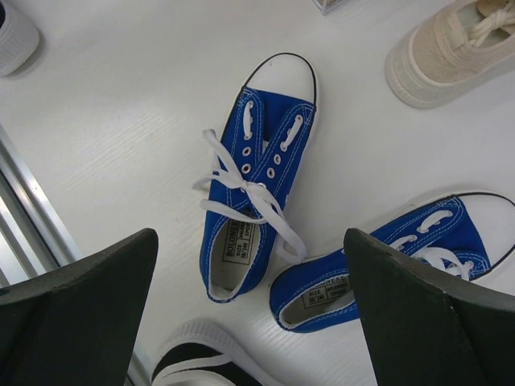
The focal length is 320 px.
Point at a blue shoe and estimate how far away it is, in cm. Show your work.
Pixel: (260, 148)
Opposite edges: (245, 292), (260, 64)
Span in pixels = √((260 − 245)² + (292 − 64)²) = 228 px
Real span ≈ 22.1 cm
Distance = focal length × real span ÷ span in pixels = 320 × 22.1 ÷ 228 = 31.0 cm
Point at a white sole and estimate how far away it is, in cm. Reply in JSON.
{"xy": [201, 331], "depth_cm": 29.7}
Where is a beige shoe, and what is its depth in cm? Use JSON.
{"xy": [463, 47], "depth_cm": 26.3}
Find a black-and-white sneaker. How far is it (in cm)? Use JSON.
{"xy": [201, 354], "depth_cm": 26.6}
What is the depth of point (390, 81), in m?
0.34
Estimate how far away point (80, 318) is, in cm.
8.5
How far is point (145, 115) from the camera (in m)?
0.35
